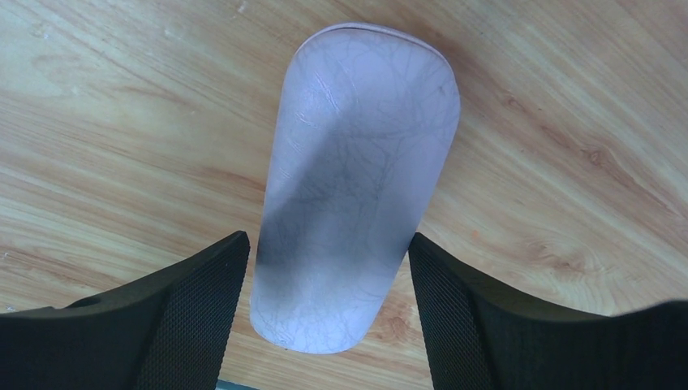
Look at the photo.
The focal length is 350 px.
Input: The smooth pale pink oval case width?
Output: 5.9 cm
Input: Quick one: depth of the smooth pale pink oval case?
Output: 10.8 cm
